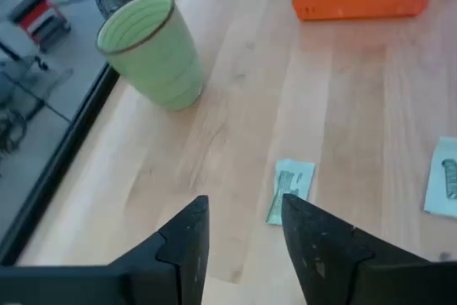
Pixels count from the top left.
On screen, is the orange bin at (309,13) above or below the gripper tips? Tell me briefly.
The orange bin at (309,13) appears above the gripper tips in the picture.
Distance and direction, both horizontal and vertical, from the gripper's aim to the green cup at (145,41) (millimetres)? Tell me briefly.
The move is 74 mm to the left and 67 mm up.
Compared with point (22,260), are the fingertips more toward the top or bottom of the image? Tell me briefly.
The fingertips are closer to the top edge than point (22,260).
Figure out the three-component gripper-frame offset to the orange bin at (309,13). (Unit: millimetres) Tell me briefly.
95 mm to the right, 103 mm up and 256 mm forward in the gripper frame.
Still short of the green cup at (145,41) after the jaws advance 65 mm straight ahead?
Yes
